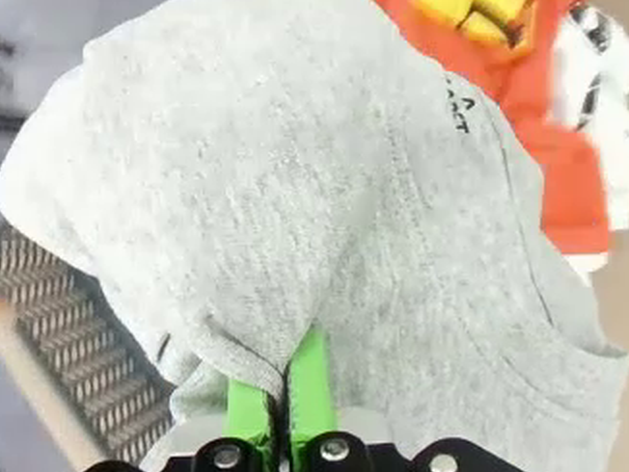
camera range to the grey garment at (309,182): 15 centimetres
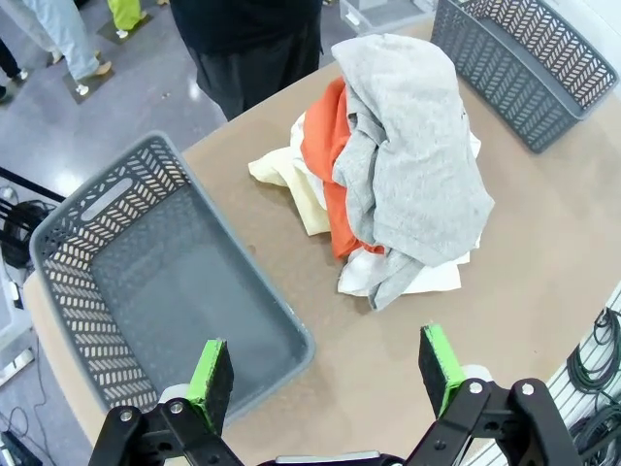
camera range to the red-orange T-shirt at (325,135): 37 centimetres
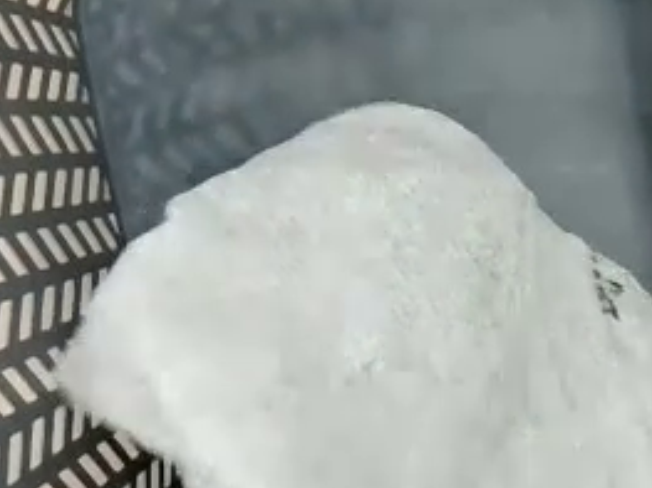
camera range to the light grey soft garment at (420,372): 23 centimetres
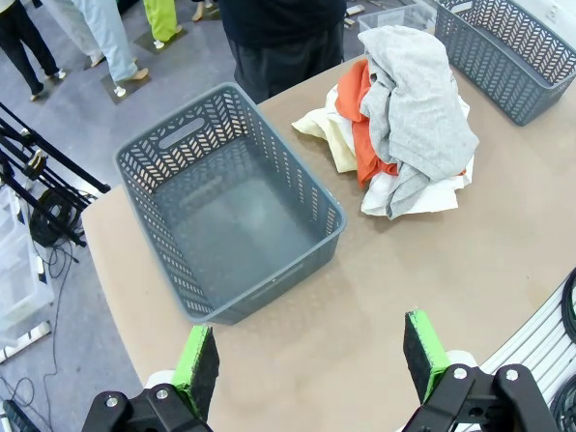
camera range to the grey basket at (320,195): 44 centimetres
